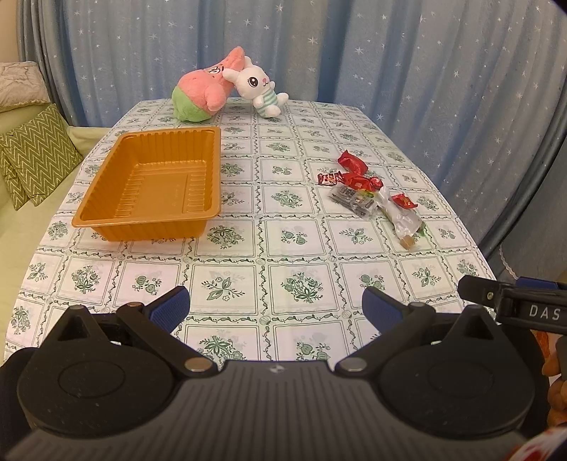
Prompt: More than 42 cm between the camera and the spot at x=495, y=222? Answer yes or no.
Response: Yes.

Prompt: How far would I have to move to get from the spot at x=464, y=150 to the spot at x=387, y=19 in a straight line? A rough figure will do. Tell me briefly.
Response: Close to 69 cm.

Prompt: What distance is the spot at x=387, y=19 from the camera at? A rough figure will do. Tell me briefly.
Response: About 64 cm.

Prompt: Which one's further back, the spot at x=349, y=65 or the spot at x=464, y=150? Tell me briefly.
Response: The spot at x=464, y=150, I'd say.

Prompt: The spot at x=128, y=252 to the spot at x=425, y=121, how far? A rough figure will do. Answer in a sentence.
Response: It's about 108 cm.

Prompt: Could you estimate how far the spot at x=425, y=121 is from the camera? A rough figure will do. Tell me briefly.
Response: Close to 89 cm.

